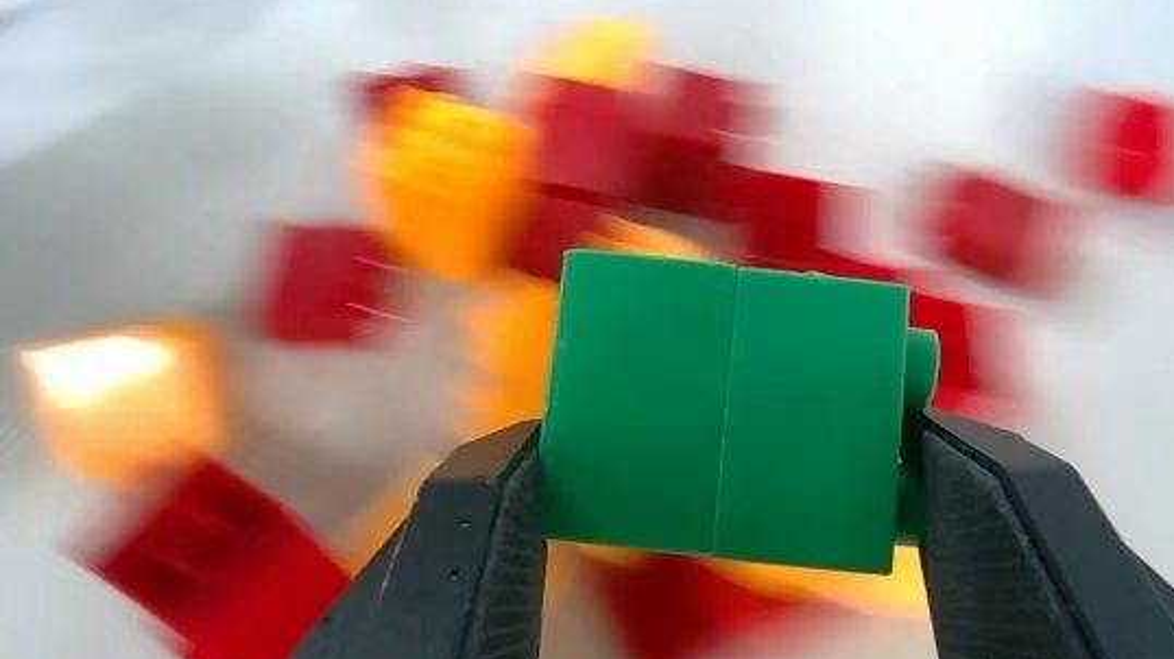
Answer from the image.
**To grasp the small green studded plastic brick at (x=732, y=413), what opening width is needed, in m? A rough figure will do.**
0.04 meters.

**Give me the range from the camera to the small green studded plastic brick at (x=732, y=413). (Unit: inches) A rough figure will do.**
4 inches.

